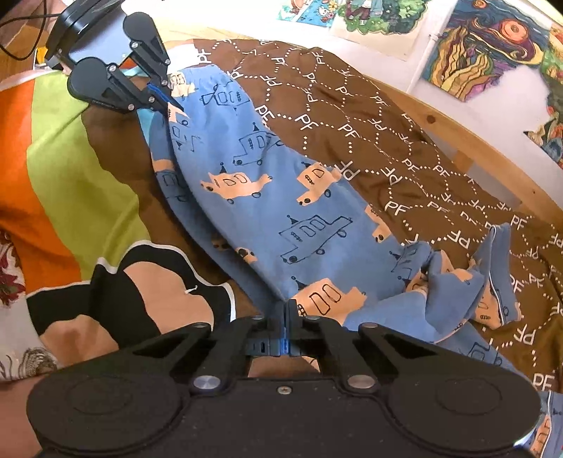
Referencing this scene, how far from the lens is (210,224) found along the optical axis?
0.726ft

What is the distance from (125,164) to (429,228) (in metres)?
0.358

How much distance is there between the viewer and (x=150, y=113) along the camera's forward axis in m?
0.266

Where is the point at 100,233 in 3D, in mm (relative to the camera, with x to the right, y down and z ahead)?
(-146, -8, 171)

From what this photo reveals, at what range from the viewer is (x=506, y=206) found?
39.0 centimetres

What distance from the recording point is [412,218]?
316 mm

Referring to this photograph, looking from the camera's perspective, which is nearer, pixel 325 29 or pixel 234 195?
pixel 234 195

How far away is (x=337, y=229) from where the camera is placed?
265 mm

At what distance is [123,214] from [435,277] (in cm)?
26.5

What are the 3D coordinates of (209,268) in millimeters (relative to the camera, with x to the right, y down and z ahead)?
(-60, 20, 203)

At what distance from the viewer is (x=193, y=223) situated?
215 mm

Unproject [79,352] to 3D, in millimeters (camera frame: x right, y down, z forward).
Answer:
(-116, 62, 105)

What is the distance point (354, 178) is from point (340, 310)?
0.244m

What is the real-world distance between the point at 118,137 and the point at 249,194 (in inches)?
6.38

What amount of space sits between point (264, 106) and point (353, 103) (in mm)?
190

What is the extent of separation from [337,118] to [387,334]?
0.401 meters

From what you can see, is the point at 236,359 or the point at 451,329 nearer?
the point at 236,359

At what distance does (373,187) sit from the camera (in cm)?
36.7

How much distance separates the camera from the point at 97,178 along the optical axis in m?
0.186

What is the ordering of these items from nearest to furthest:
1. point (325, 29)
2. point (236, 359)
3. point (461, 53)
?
point (236, 359) → point (461, 53) → point (325, 29)

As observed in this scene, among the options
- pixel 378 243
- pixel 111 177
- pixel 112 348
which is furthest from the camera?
pixel 378 243

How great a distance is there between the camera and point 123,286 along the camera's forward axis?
5.29 inches

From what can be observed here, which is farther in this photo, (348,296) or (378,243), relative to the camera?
(378,243)
